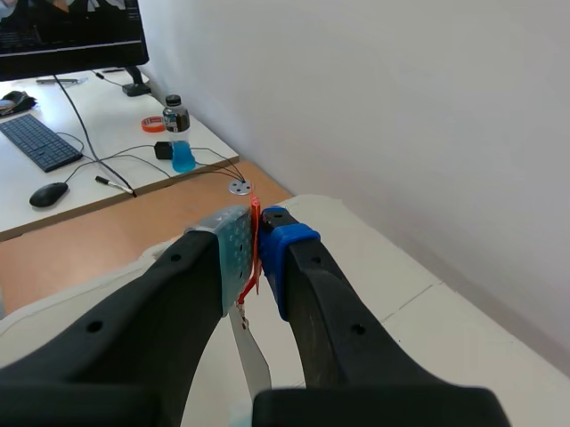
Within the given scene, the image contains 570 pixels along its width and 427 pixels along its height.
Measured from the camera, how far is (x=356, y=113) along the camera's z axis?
27.55 inches

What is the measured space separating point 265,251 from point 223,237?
0.73 inches

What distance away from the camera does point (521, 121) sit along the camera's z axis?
0.47 meters

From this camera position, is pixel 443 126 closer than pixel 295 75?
Yes

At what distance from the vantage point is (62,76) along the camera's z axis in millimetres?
1576

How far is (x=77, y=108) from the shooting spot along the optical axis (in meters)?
1.33

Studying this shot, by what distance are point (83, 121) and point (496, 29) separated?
1.31 m

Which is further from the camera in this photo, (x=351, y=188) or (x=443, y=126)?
(x=351, y=188)

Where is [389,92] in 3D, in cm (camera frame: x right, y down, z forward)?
(17.8, -21.2, 62.1)

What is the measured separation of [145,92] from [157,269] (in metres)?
1.60

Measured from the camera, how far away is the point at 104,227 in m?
0.86

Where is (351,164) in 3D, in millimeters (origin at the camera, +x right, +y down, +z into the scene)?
(134, -104, 767)

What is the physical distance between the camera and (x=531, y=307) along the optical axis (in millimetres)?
548

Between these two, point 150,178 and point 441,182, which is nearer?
point 441,182

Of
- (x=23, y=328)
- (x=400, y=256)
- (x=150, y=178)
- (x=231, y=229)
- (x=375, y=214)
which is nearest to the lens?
(x=231, y=229)

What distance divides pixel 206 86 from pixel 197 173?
0.35m

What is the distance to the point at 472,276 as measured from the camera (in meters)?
0.62

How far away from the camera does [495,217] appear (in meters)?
0.54

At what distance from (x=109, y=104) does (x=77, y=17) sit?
1.123 feet

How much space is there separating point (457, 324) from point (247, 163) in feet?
2.66

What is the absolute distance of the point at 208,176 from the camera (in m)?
1.05

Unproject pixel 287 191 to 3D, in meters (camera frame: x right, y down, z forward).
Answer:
(-0.008, -0.057, 1.003)

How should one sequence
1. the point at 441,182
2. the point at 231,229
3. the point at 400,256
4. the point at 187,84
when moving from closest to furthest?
the point at 231,229
the point at 400,256
the point at 441,182
the point at 187,84
